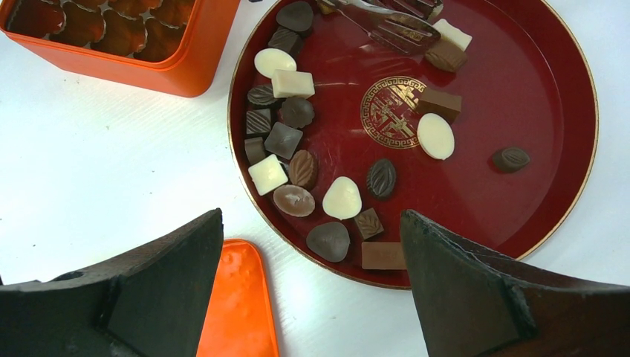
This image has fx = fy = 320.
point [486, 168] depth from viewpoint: 273 millimetres
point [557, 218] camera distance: 242 millimetres
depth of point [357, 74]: 299 millimetres
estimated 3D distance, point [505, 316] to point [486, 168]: 235 millimetres
